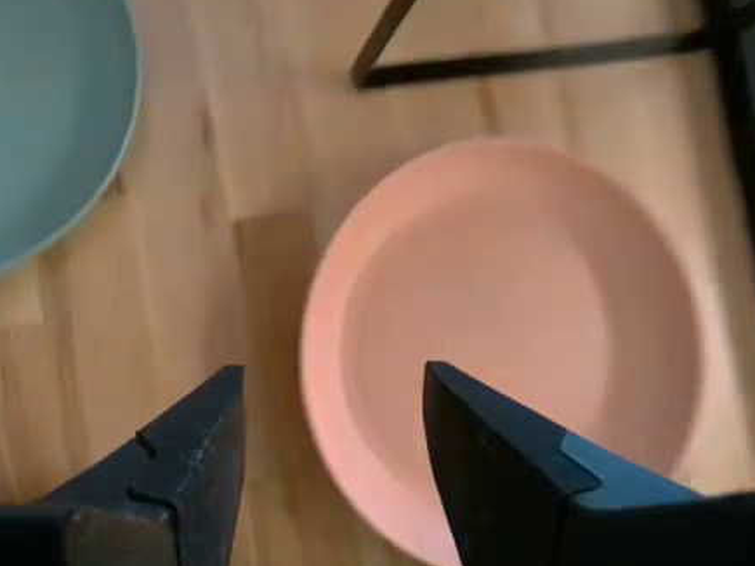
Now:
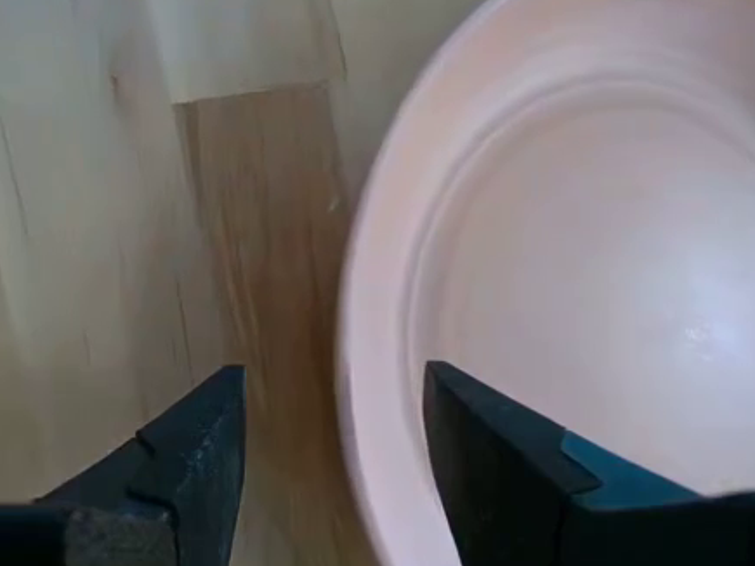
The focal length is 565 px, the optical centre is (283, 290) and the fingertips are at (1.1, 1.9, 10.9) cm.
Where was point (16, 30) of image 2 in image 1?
[159, 184]
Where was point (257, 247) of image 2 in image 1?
[269, 298]
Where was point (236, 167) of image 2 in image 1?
[261, 257]
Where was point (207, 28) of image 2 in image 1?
[250, 181]
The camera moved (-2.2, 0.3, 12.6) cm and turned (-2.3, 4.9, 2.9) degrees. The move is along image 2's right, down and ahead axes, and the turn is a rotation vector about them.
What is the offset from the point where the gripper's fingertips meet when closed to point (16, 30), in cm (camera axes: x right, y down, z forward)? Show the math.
In image 1: (159, 184)
Lens distortion: small
With the camera's turn undone = (159, 184) rotated by (2.3, -4.9, -2.9) degrees = (100, 165)
Disparity in y = 165 - 30 = 135 px
Pixels from centre = 165 - 290 = -125 px
Depth = (focal length * move down - pixels from centre * move ahead) / disparity = (565 * 0.3 - (-125) * 12.6) / 135 = (169.5 - (-1575)) / 135 = 1744.5 / 135 = 12.9 cm
Right of the camera = (x - centre x) * depth / focal length = (16 - 283) * 12.9 / 565 = -6.1 cm
Down from the camera = (y - centre y) * depth / focal length = (30 - 290) * 12.9 / 565 = -5.9 cm
From the fingertips = (right, down, depth) - fingertips = (-6.1, -5.9, 12.9) - (1.1, 1.9, 10.9) = (-7.2, -7.8, 2.0) cm
Between the fingers? no
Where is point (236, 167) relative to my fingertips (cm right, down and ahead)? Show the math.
In image 1: (261, 257)
Lens distortion: small
With the camera's turn undone = (261, 257) rotated by (2.3, -4.9, -2.9) degrees = (210, 236)
Disparity in y = 236 - 167 = 69 px
Pixels from centre = 236 - 290 = -54 px
Depth = (focal length * move down - pixels from centre * move ahead) / disparity = (565 * 0.3 - (-54) * 12.6) / 69 = (169.5 - (-680.4)) / 69 = 849.9 / 69 = 12.3 cm
Right of the camera = (x - centre x) * depth / focal length = (236 - 283) * 12.3 / 565 = -1.0 cm
Down from the camera = (y - centre y) * depth / focal length = (167 - 290) * 12.3 / 565 = -2.7 cm
From the fingertips = (right, down, depth) - fingertips = (-1.0, -2.7, 12.3) - (1.1, 1.9, 10.9) = (-2.1, -4.6, 1.4) cm
Between the fingers? no
